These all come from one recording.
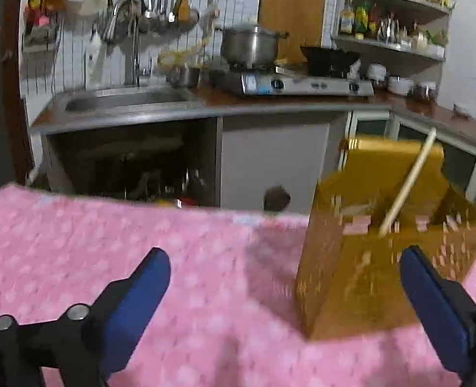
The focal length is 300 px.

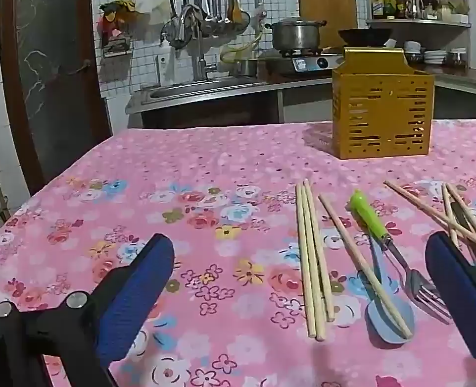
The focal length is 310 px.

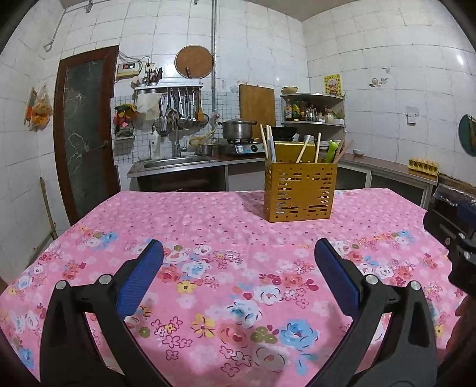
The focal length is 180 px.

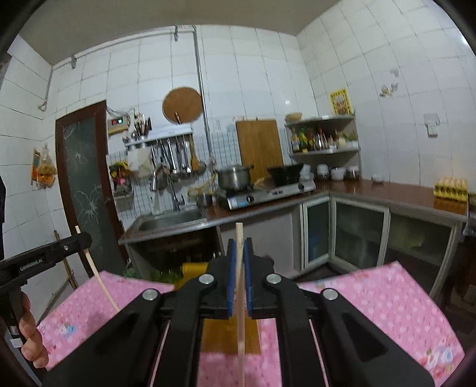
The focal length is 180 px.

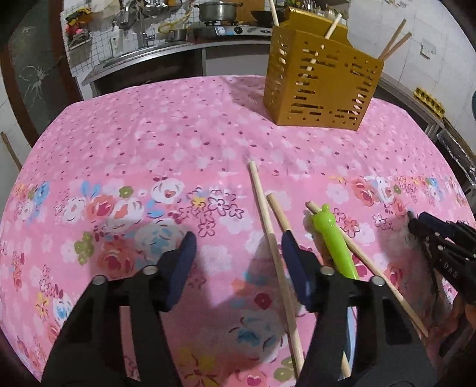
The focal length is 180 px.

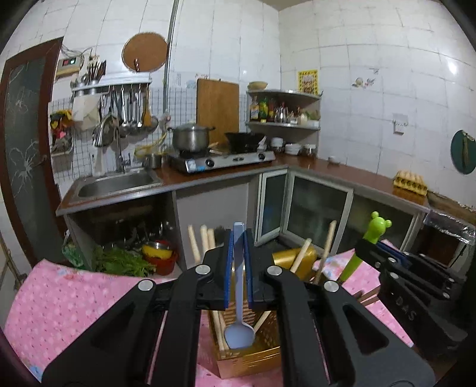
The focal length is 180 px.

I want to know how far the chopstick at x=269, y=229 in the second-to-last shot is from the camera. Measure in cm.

14.0 cm

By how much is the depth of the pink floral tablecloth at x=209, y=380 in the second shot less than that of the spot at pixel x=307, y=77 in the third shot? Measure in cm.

183.2 cm

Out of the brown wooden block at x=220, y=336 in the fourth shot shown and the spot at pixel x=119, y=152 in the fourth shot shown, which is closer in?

the brown wooden block at x=220, y=336 in the fourth shot shown

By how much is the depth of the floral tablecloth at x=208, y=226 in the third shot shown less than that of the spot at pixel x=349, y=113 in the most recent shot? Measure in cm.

100.1 cm

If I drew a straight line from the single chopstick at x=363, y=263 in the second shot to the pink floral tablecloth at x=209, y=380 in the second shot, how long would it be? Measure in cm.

15.4 cm

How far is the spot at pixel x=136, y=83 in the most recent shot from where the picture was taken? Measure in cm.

95.2 cm

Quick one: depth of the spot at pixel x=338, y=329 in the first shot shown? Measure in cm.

23.4 cm

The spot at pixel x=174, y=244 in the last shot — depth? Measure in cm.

109.1 cm

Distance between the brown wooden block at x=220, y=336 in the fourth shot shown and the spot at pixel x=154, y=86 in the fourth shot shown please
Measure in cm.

180.3 cm

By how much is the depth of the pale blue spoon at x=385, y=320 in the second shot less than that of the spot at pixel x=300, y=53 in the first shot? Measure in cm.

137.1 cm

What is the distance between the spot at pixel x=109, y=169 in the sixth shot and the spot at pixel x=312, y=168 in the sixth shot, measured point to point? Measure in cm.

150.2 cm

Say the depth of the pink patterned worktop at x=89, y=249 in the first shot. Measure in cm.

32.7 cm

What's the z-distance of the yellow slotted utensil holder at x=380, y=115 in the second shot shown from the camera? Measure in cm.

40.4 cm

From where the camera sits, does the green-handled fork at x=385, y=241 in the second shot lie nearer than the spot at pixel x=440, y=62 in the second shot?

yes

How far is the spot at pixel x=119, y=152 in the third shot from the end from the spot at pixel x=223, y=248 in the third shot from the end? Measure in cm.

119.3 cm

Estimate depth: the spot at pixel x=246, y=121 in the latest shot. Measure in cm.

174.1 cm

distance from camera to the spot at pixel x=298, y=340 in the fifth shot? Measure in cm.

8.9 cm

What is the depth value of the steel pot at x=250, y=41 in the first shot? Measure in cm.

109.1 cm

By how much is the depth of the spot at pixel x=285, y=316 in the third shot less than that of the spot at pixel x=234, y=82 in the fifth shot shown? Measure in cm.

14.2 cm

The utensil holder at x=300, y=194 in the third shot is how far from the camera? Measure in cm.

37.4 cm

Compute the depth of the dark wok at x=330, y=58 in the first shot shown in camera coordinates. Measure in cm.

124.9 cm

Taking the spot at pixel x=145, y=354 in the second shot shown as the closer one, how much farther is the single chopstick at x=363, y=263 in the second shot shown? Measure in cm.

4.6 cm

